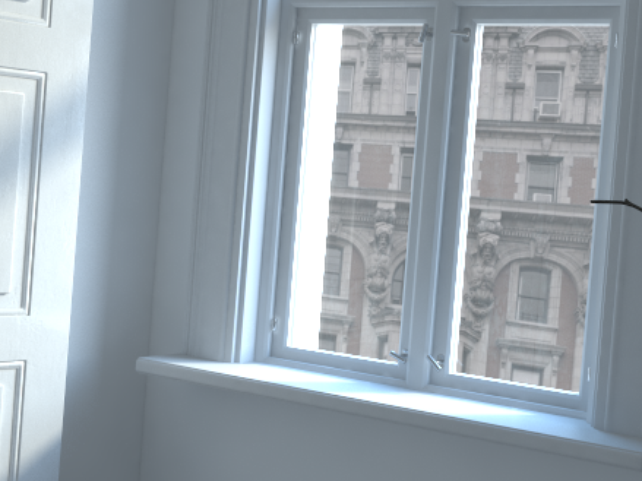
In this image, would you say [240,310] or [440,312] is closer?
[440,312]

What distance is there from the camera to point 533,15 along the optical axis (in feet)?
10.5

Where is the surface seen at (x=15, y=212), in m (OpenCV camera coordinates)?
(-0.75, -0.07, 3.21)

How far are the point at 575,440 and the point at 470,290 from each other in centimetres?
61

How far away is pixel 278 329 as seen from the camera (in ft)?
12.0

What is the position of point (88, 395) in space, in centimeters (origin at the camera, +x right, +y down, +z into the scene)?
(-65, 43, 367)

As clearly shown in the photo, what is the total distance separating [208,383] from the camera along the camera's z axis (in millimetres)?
3430

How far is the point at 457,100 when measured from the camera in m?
3.33

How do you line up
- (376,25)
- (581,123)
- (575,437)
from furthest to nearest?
(376,25) → (581,123) → (575,437)

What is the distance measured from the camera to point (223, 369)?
3483mm

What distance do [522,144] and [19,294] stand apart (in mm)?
1310

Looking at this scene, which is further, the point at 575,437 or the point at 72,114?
the point at 72,114

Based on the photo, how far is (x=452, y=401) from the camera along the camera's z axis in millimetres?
3232

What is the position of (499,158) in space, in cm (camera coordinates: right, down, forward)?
(46, -21, 329)

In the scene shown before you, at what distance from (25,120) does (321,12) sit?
878 millimetres

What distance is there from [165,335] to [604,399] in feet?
4.58

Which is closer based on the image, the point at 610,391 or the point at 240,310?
the point at 610,391

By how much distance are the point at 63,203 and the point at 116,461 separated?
878mm

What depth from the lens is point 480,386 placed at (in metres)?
3.29

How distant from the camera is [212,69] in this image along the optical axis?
12.0ft

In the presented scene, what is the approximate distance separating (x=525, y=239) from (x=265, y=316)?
2.66ft

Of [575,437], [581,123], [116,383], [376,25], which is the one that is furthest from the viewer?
[116,383]

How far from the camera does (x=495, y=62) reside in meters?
3.30
